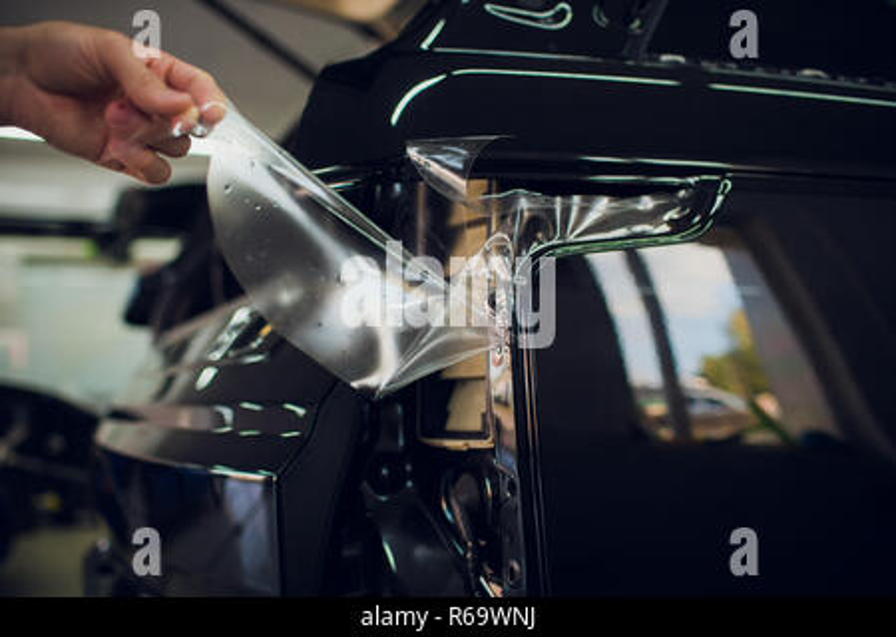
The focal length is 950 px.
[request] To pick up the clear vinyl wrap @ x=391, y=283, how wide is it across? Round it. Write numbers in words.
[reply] ten inches
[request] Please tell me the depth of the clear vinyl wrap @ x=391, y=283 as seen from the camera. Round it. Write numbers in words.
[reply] thirty-eight inches
